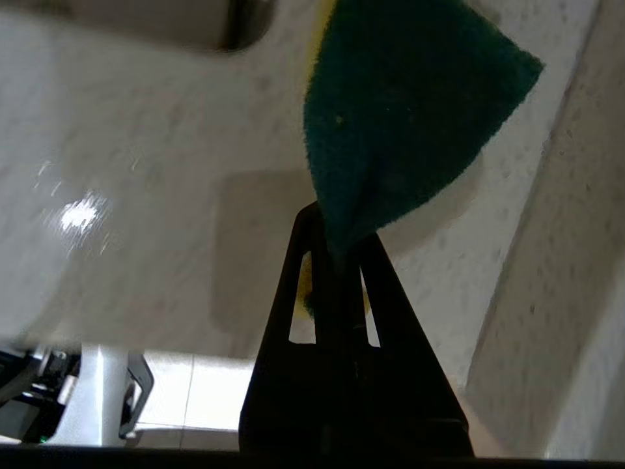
* **viewer distance to the surface at (496,182):** 6.2 inches.
* **camera range to the surface at (486,336):** 6.4 inches.
* **measured depth of the surface at (306,45):** 5.1 inches.
* **nearer to lens (the surface at (604,413) / the surface at (506,245)):** The surface at (604,413).
* **depth of the surface at (73,143):** 4.7 inches.
* **depth of the surface at (272,124):** 5.2 inches.
